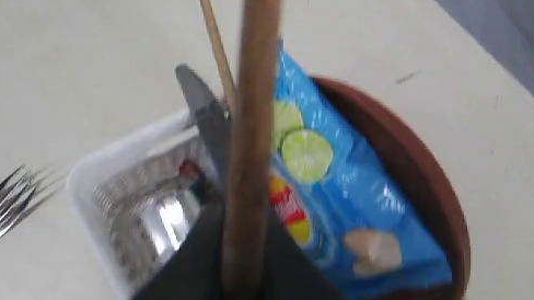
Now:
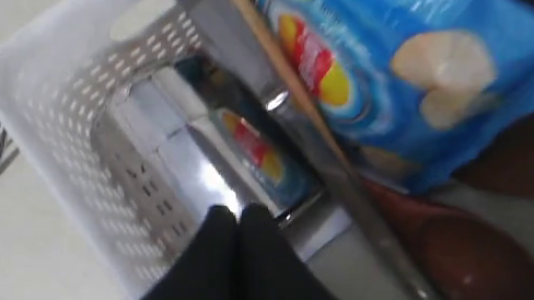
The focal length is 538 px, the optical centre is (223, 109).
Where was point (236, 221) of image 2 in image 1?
on the gripper
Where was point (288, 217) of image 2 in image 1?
out of view
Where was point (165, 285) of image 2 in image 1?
on the gripper
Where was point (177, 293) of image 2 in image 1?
on the gripper
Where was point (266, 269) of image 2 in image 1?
on the gripper
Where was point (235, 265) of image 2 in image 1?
on the gripper
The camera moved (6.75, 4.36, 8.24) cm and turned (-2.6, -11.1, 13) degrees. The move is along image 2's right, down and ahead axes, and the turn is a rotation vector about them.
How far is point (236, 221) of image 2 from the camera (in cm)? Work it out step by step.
In image 1: it moves with the camera, so can't triangulate
Estimated depth: about 10.7 cm
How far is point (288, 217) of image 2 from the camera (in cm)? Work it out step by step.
In image 1: out of view, so can't triangulate
Estimated depth: about 20.5 cm
